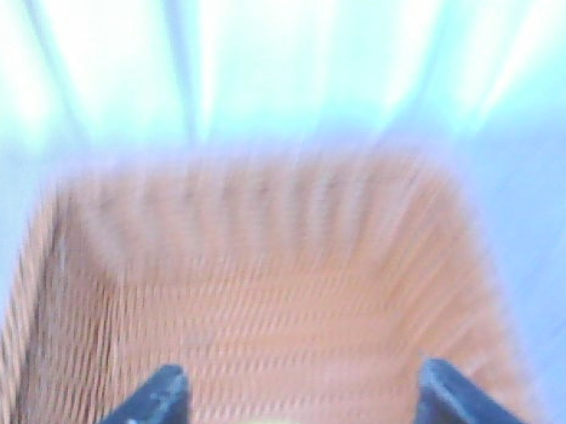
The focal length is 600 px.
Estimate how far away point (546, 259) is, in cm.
40.5
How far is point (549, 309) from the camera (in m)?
0.38
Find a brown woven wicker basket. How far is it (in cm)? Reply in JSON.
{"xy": [299, 281], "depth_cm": 36.7}
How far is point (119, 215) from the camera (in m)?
0.35
